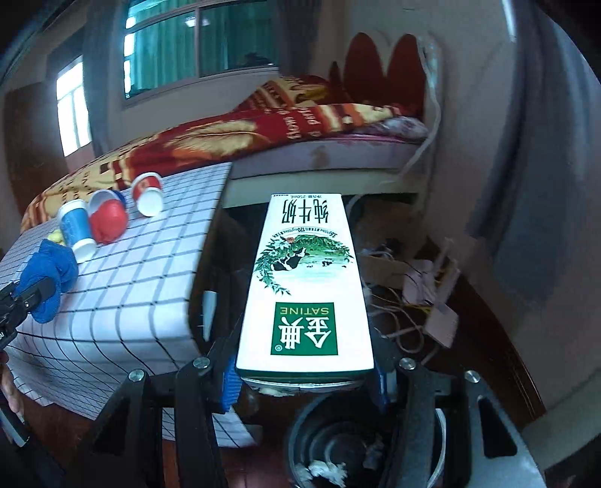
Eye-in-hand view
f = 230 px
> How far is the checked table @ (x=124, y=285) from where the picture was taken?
8 inches
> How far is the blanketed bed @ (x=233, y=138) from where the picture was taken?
23 inches
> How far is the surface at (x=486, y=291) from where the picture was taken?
23 inches
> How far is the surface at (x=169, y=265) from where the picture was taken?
9 inches
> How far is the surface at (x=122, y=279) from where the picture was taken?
9 inches
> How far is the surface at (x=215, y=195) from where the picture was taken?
15 inches
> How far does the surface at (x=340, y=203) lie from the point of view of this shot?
6 inches
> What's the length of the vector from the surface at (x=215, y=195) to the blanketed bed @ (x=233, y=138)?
12 inches
